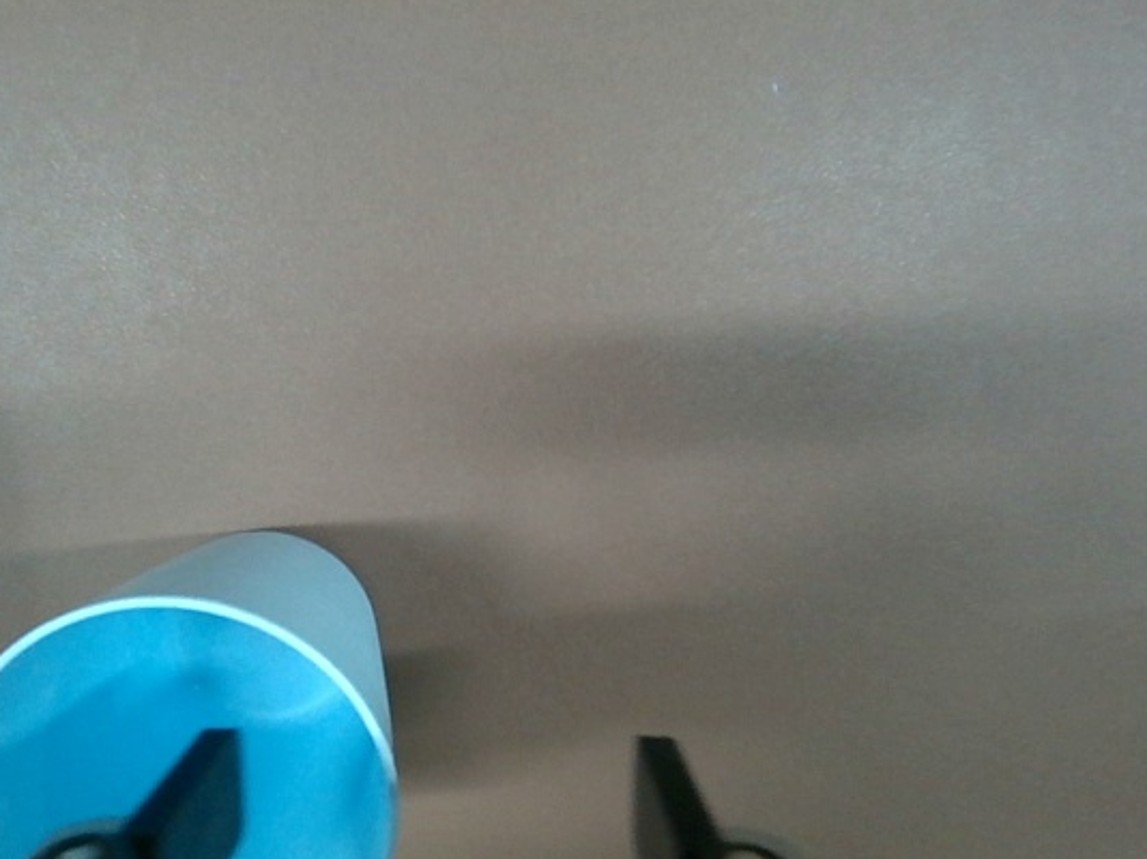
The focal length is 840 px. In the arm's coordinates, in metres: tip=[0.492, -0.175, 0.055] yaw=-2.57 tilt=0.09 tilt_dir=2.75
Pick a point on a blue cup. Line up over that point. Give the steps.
Blue cup: pixel (123, 722)
Going straight down, the gripper lands at: (440, 670)
Offset right in the picture ≈ -0.074 m
Offset up in the picture ≈ 0.003 m
Picture right, in the arm's axes = (cos(yaw), sin(yaw)) = (cos(-2.57), sin(-2.57)) = (-0.841, -0.541)
Picture up, in the arm's axes = (-sin(yaw), cos(yaw)) = (0.541, -0.841)
Move = offset right * picture right + offset up * picture up = -0.074 * (-0.841, -0.541) + 0.003 * (0.541, -0.841) = (0.064, 0.038) m
Target = tip + move = (0.492, -0.175) + (0.064, 0.038) = (0.556, -0.137) m
Length of the move = sqrt(0.064^2 + 0.038^2) = 0.074 m
Lined up before the move (within 0.02 m)? 0.074 >= 0.02, so no
